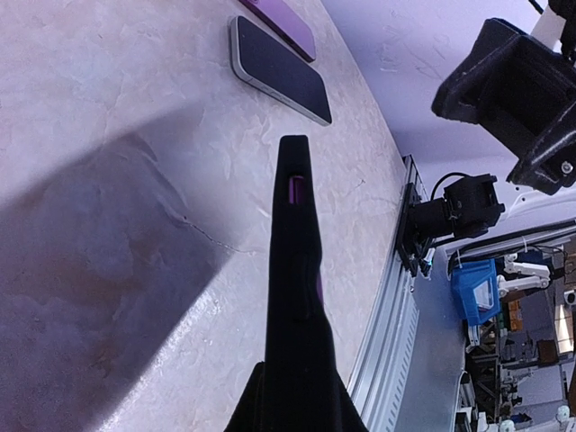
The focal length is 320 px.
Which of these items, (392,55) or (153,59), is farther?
(392,55)

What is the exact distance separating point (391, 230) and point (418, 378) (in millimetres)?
219

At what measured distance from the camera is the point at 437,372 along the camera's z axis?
0.480 m

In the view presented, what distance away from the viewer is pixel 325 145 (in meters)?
0.325

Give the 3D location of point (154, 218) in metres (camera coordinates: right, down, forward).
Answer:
(-0.068, 0.001, 0.150)

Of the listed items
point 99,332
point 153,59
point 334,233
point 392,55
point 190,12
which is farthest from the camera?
point 392,55

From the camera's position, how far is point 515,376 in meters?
2.476

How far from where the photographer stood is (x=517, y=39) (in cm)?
13.2

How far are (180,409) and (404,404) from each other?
1.048 feet

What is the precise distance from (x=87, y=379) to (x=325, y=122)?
12.03 inches

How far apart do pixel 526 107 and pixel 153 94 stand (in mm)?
221

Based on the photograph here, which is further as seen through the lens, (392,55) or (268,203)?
(392,55)

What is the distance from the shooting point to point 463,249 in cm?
71.1

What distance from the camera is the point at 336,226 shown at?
0.976 ft

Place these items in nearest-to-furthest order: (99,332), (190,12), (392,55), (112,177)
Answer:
(99,332) < (112,177) < (190,12) < (392,55)

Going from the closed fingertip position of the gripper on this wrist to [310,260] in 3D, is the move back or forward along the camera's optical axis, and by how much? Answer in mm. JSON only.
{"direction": "back", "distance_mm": 24}

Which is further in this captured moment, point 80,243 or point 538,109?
point 538,109

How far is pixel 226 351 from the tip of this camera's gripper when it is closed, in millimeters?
82

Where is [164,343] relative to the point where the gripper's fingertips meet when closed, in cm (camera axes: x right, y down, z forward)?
(-6.1, 1.0, 4.2)

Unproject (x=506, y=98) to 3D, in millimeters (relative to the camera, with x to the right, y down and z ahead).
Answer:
(132, -72, 153)

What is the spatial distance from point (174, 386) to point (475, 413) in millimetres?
950

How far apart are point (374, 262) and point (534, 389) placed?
12.038ft

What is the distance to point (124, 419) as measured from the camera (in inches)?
4.20

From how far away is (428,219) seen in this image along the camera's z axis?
462 mm

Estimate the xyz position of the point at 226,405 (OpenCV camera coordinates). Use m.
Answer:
(-0.035, 0.104, 0.152)

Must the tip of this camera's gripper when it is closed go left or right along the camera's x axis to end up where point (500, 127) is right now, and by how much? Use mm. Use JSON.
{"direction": "right", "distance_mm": 131}

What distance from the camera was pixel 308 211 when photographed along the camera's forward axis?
0.084 m
